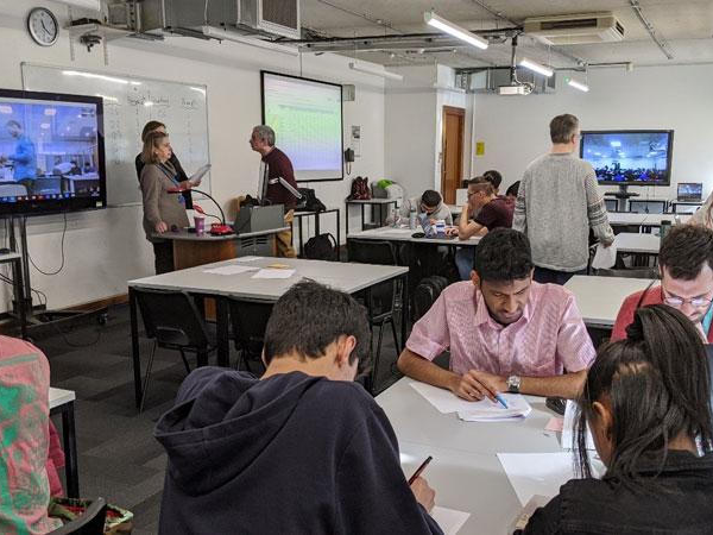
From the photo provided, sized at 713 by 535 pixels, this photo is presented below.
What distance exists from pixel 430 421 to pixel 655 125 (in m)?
11.7

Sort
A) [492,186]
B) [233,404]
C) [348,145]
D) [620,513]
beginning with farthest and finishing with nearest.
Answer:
[348,145]
[492,186]
[233,404]
[620,513]

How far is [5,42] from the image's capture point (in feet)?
18.6

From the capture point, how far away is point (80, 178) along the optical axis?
6.08 meters

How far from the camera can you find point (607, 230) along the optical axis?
13.8ft

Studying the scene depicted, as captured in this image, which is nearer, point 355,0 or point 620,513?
point 620,513

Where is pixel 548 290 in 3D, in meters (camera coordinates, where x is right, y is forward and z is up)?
(0.69, 2.43, -0.08)

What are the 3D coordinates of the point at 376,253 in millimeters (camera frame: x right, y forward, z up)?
(176, 6026, 121)

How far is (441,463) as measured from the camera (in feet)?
5.80

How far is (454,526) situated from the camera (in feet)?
4.80

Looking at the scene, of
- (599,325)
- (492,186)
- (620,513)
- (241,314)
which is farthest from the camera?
(492,186)

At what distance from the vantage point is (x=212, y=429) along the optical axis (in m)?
1.15

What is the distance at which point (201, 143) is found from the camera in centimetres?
777

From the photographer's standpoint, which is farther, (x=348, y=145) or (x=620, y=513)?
(x=348, y=145)

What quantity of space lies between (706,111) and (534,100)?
3.05 m

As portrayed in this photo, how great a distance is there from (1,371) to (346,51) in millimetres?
8947

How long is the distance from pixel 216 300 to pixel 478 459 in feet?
8.16

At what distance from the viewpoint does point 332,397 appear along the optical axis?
3.82ft

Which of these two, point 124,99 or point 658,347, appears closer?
point 658,347

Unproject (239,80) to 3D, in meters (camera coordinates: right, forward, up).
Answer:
(-1.41, 8.35, 2.27)

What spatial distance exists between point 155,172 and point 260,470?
5242mm

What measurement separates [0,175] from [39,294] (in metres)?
1.16

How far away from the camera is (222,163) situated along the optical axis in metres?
8.18
